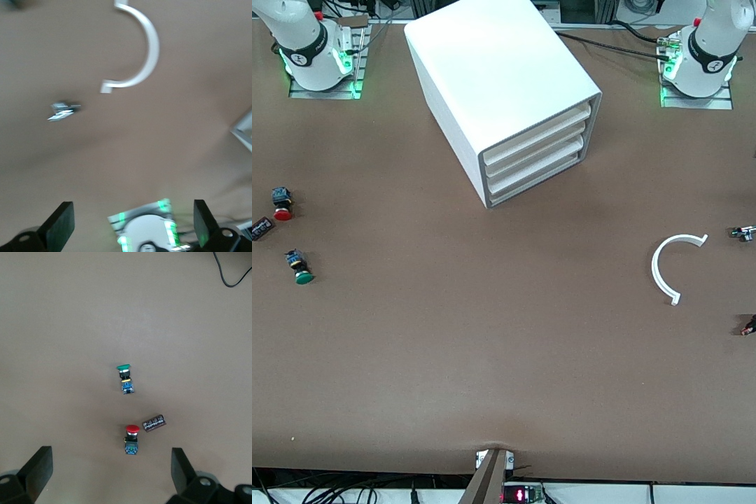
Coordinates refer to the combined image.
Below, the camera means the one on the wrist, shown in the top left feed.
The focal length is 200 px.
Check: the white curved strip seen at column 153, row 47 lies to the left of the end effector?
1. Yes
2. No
2.
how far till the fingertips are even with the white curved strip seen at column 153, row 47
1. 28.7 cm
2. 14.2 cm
1.
